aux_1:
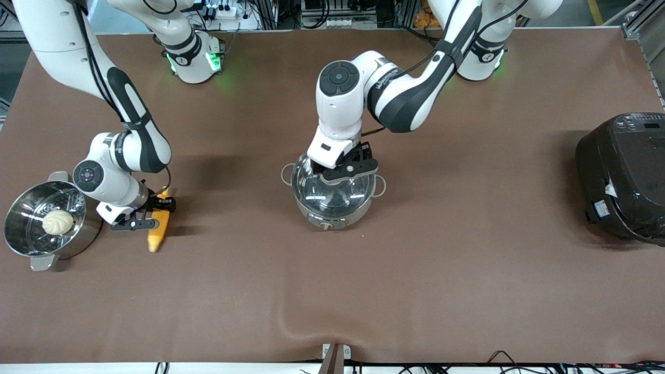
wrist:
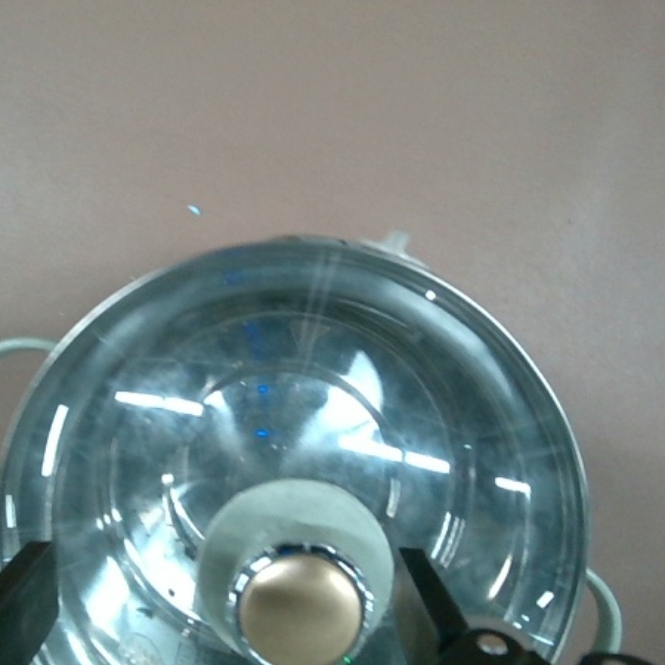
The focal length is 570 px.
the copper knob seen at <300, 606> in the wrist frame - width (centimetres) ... 3
